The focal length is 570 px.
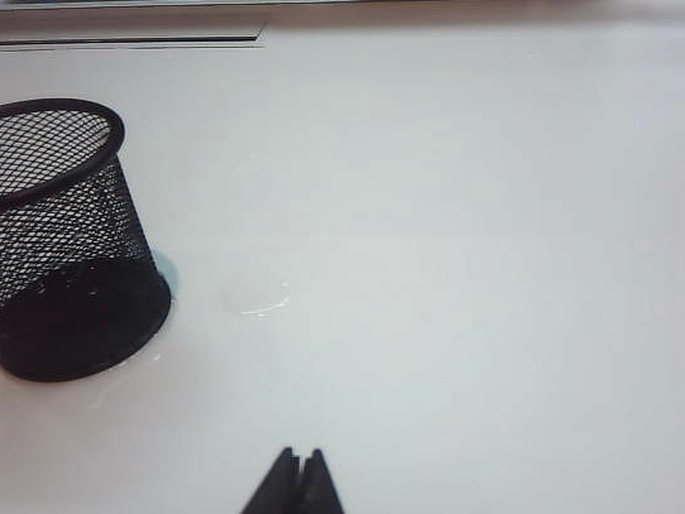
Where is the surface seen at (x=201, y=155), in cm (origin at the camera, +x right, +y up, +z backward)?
(-10.3, 7.4, -42.3)

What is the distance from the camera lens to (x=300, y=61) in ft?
1.851

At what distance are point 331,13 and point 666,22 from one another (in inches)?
14.57

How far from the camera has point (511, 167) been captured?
15.45 inches

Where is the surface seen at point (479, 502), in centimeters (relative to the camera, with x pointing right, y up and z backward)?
(5.0, -8.9, -21.0)

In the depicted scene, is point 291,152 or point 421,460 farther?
point 291,152

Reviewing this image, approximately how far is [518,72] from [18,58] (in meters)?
0.501

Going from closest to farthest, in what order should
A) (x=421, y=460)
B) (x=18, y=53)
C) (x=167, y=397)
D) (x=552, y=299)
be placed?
(x=421, y=460), (x=167, y=397), (x=552, y=299), (x=18, y=53)

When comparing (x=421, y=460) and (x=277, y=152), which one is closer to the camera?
(x=421, y=460)

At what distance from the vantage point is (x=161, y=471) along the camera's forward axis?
0.742ft

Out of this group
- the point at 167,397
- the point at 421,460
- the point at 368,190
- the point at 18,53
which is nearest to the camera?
the point at 421,460

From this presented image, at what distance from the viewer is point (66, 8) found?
0.737 m

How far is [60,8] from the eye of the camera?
0.738 m

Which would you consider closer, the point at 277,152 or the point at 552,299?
the point at 552,299

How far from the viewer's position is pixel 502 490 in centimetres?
21.2

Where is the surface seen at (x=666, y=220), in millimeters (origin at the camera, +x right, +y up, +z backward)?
(192, 22, -336)

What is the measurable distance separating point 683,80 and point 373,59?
27.7 cm

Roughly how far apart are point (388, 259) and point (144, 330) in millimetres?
132

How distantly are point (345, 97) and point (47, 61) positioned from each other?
32.4 centimetres

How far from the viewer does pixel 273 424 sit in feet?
0.788

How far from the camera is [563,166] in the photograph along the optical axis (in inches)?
15.33

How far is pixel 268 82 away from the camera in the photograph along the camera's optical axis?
52.5 centimetres

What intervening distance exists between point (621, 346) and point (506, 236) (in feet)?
0.304
